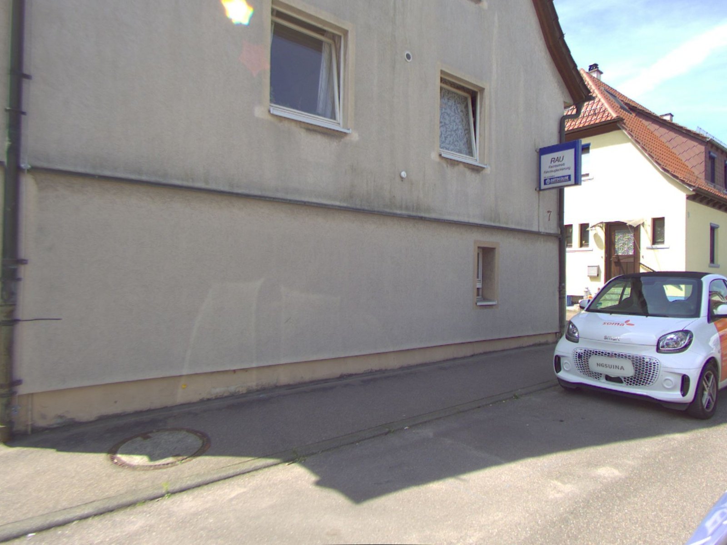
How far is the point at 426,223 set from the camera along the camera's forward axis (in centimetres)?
674

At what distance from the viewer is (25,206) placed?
12.9ft

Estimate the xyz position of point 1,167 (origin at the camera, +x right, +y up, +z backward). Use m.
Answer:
(-3.00, 0.84, -3.85)

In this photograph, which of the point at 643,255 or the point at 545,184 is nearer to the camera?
the point at 545,184

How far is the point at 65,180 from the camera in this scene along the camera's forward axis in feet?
13.4

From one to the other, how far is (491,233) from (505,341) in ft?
6.24

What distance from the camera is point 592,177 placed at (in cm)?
1590

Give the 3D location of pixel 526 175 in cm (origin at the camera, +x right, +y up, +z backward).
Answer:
(308, 177, -838)

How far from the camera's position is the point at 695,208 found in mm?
13809

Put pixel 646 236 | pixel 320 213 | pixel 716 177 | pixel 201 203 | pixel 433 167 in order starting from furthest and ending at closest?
1. pixel 716 177
2. pixel 646 236
3. pixel 433 167
4. pixel 320 213
5. pixel 201 203

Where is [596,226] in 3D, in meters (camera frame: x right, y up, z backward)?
(8.29, 1.57, -15.71)

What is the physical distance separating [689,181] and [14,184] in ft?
52.2

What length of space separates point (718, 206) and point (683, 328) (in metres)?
13.9

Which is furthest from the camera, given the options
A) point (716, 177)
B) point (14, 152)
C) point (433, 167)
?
point (716, 177)

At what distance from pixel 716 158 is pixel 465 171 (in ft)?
51.7

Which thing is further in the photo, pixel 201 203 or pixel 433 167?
pixel 433 167

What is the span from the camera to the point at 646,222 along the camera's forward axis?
47.3 ft

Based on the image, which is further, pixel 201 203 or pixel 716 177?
pixel 716 177

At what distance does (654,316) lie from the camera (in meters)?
5.10

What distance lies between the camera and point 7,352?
150 inches

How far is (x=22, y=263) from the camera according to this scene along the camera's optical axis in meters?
3.88

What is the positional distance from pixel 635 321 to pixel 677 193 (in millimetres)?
11285

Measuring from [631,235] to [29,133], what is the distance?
53.1 feet
